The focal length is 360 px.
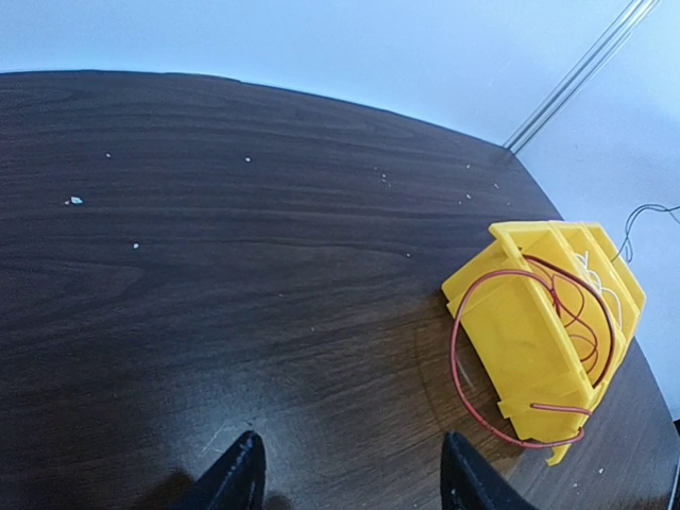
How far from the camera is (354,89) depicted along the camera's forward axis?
44.9 cm

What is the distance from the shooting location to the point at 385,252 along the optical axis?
286mm

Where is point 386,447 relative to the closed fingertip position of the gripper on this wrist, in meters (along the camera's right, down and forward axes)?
(0.020, 0.053, 0.096)

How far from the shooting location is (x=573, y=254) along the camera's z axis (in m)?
0.295

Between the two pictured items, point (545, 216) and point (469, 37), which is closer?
point (469, 37)

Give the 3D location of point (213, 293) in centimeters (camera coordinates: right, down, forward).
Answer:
(-7.8, 1.6, 19.4)

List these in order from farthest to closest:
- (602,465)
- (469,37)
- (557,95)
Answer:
1. (557,95)
2. (469,37)
3. (602,465)

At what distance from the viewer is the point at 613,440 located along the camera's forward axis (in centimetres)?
30.0

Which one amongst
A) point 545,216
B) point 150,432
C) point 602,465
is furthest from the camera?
point 545,216

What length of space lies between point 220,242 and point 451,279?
0.181 meters

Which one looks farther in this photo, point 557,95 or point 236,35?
point 557,95

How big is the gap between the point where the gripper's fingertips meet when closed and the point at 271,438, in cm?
8.8

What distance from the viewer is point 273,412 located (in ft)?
0.563

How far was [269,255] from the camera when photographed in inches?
9.02

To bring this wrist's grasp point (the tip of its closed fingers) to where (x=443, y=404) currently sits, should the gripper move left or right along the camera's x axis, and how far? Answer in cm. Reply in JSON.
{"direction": "right", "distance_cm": 6.4}

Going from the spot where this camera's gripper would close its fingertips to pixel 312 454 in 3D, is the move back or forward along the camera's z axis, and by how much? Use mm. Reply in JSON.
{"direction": "forward", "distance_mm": 75}

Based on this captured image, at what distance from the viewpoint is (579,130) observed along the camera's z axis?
23.86 inches

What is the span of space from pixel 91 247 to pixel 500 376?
0.960 ft

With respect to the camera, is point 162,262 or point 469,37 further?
point 469,37

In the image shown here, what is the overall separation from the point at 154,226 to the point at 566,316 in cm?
34.6

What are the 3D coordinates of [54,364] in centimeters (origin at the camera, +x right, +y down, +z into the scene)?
(-14.1, 4.8, 12.7)

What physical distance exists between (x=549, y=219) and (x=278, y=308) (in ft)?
1.778

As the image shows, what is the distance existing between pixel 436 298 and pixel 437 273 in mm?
28

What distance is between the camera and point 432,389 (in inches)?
9.03

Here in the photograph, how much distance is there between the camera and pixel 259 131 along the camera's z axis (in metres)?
0.302

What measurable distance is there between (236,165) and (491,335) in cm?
23.7

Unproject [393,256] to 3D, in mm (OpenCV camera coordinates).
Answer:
(36, -7, 289)
